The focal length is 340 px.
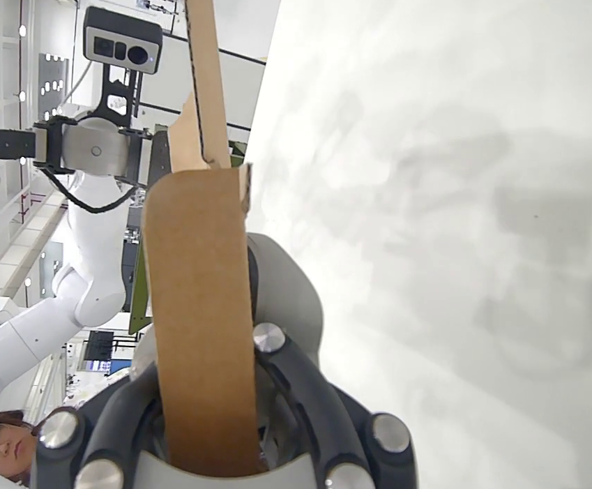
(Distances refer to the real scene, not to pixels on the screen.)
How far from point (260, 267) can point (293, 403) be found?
45 millimetres

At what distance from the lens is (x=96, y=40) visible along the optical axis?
254mm

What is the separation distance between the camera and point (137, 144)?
27.8 cm

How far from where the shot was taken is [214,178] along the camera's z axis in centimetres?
7.5

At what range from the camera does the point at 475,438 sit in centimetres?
21.4

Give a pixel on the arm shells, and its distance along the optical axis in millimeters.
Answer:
[88, 294], 484 millimeters

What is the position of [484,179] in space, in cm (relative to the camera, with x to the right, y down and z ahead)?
(11.9, -4.2, 22.8)

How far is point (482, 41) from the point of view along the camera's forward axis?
23.5 centimetres

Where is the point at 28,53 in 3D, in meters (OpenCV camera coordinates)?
(-4.927, -3.608, 5.325)

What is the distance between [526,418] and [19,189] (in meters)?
7.992

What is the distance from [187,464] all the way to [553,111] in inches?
9.41

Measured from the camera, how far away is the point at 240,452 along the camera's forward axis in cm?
8.1

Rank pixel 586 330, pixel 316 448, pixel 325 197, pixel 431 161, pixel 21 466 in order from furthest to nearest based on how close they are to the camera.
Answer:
pixel 21 466
pixel 325 197
pixel 431 161
pixel 586 330
pixel 316 448

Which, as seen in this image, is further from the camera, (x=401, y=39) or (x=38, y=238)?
(x=38, y=238)

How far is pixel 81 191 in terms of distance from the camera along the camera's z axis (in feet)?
1.110

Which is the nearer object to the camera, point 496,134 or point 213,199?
point 213,199

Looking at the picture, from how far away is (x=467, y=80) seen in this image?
9.65 inches

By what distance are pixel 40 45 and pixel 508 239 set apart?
7.994m
